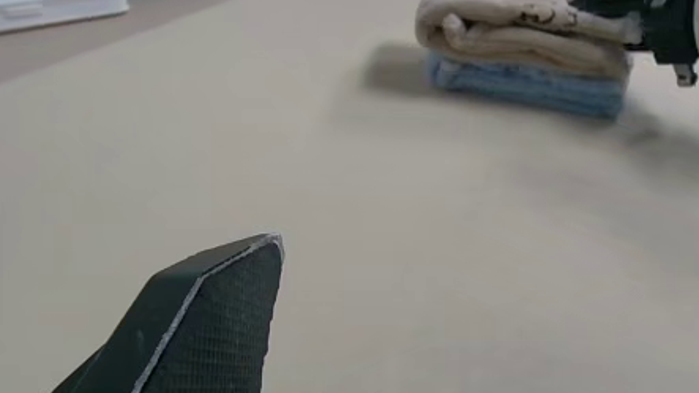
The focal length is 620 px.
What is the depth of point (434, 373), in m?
0.207
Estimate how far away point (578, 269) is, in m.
0.266
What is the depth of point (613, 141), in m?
0.398
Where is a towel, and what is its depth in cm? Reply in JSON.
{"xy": [493, 8], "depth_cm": 42.1}
